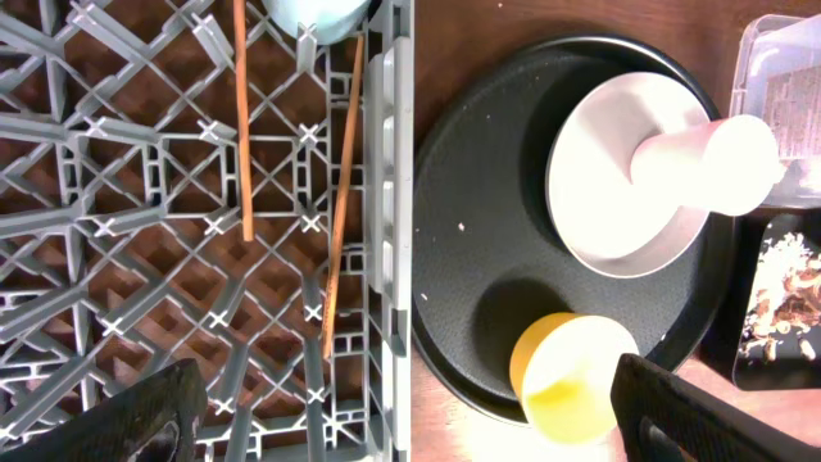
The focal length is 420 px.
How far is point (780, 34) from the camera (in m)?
0.385
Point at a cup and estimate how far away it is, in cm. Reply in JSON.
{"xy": [708, 166], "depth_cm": 31.2}
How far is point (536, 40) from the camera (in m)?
0.361
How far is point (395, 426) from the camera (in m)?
0.269
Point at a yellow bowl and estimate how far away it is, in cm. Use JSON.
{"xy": [568, 348], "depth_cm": 39.0}
